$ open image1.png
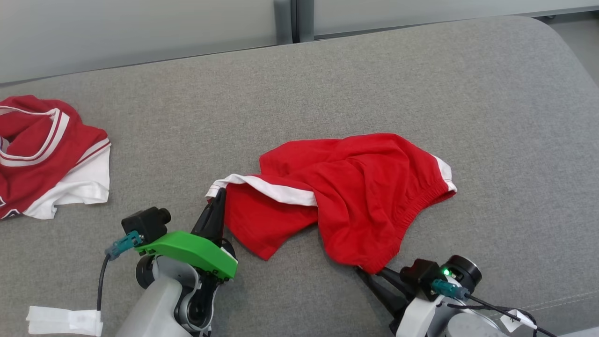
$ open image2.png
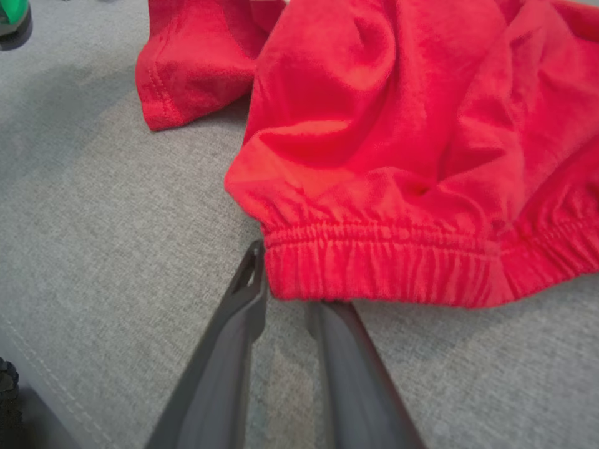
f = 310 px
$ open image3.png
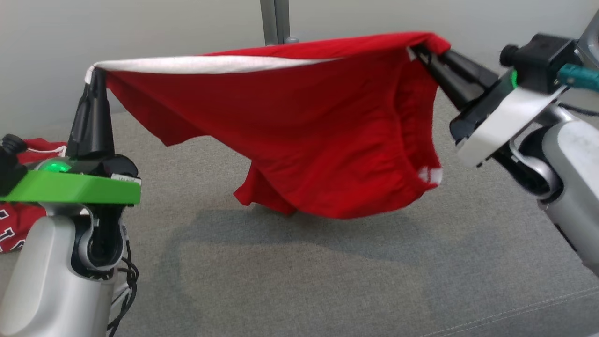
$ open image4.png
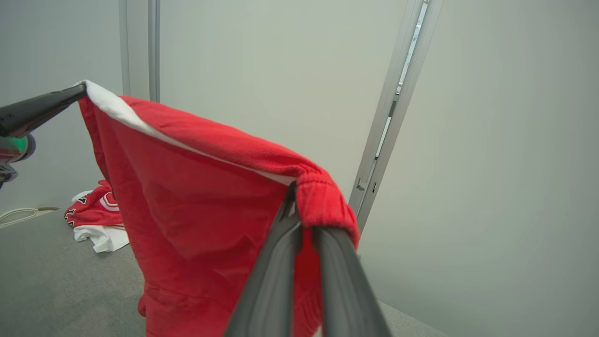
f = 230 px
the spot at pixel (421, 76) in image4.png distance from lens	506 mm
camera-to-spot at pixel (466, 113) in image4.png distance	486 mm
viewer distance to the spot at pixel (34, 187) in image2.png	163 mm
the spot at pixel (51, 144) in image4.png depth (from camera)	677 mm
